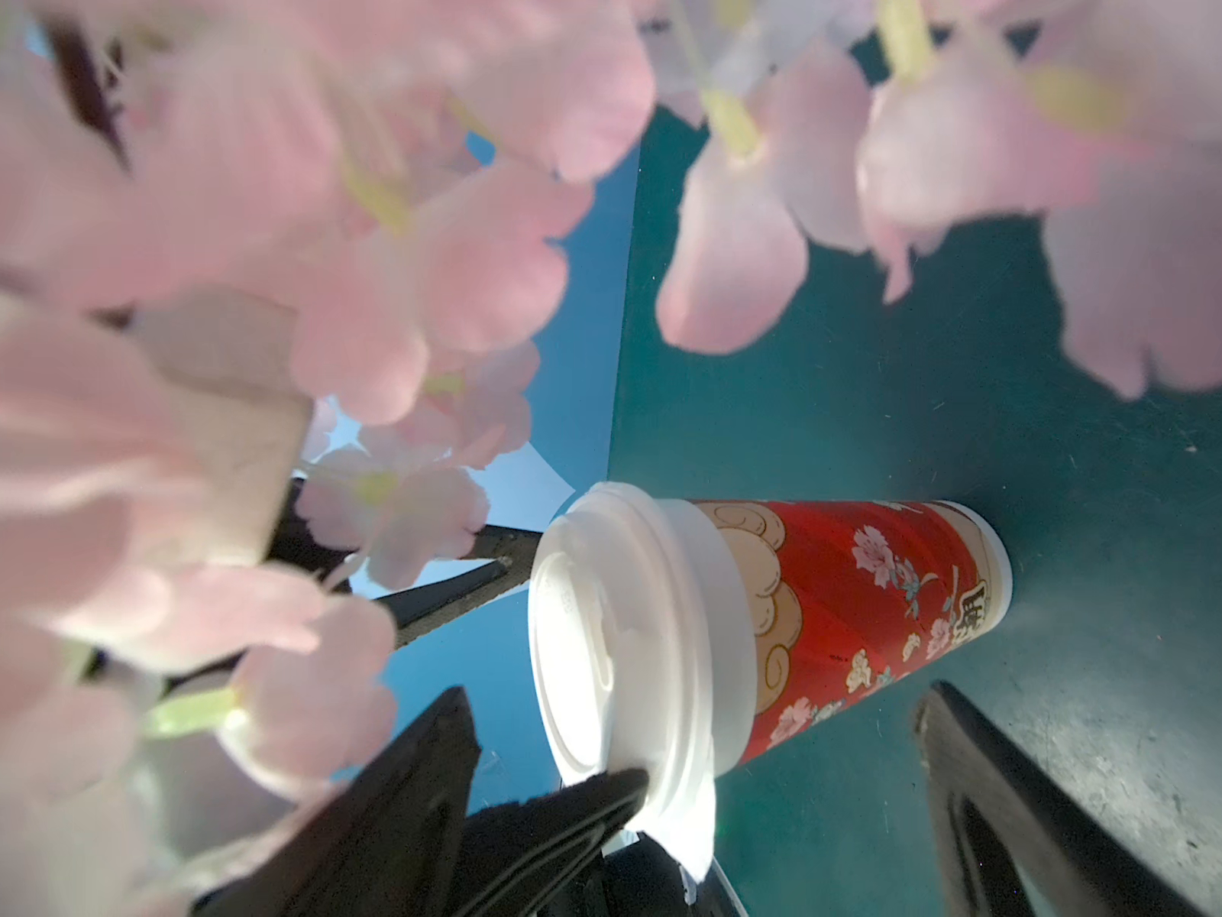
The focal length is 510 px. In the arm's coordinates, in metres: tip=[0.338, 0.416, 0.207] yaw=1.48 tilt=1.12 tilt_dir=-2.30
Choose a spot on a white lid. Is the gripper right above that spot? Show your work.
White lid: at (619, 632)
Spot straight below the gripper: (1119, 622)
Error right in the picture ≈ -0.035 m
Error up in the picture ≈ 0.010 m
Picture right, in the arm's axes = (cos(yaw), sin(yaw)) = (cos(1.48), sin(1.48)) = (0.091, 0.996)
Picture up, in the arm's axes = (-sin(yaw), cos(yaw)) = (-0.996, 0.091)
Move = error right * picture right + error up * picture up = -0.035 * (0.091, 0.996) + 0.010 * (-0.996, 0.091) = (-0.013, -0.034) m
Goal = tip + move = (0.338, 0.416) + (-0.013, -0.034) = (0.325, 0.382) m
Length of the move = sqrt((-0.013)^2 + (-0.034)^2) = 0.036 m
Lined up (within 0.02 m)? 0.036 >= 0.02, so no
